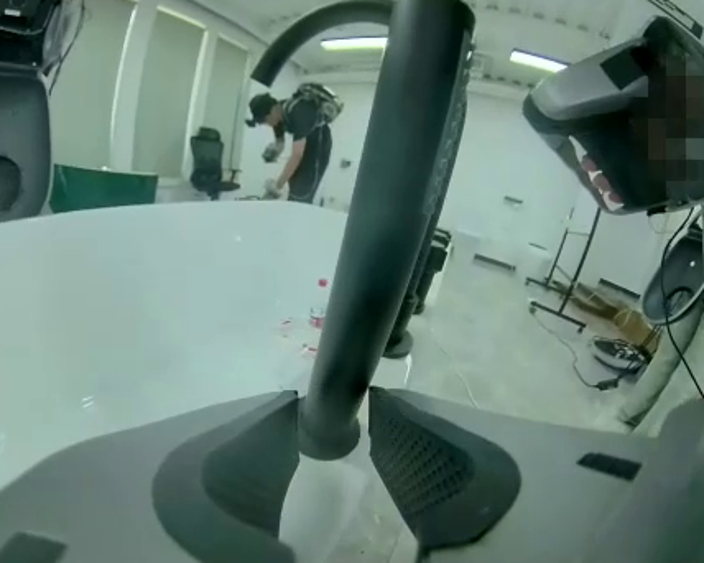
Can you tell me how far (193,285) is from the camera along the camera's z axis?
697mm

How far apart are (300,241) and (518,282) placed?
3.467m

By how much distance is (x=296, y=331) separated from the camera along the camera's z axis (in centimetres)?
95.7

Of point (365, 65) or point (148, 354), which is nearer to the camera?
point (148, 354)

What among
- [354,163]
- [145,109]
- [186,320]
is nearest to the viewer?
[186,320]

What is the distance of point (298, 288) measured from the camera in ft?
3.781

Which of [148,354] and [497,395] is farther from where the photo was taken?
[497,395]

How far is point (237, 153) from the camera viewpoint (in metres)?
3.440

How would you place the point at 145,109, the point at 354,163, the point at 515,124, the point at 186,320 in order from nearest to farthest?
the point at 186,320
the point at 145,109
the point at 515,124
the point at 354,163

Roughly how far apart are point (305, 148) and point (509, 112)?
3529 millimetres

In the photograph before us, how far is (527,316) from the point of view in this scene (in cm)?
231.9

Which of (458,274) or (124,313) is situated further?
(458,274)

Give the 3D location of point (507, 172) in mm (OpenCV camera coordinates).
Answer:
(2521, -1699, 3470)

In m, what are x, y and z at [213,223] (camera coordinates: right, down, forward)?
(-0.463, -0.194, 0.738)

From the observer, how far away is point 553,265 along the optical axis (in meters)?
3.200

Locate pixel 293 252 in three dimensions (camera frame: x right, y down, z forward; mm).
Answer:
(-279, -138, 1158)

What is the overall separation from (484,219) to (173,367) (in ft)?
14.485

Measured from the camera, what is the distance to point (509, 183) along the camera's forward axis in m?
3.520

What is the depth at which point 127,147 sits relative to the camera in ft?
6.522

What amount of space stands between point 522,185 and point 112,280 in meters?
4.725

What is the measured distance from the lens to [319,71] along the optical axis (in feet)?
12.166

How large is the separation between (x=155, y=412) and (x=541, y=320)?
3.072 meters

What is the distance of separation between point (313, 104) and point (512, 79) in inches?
142.87
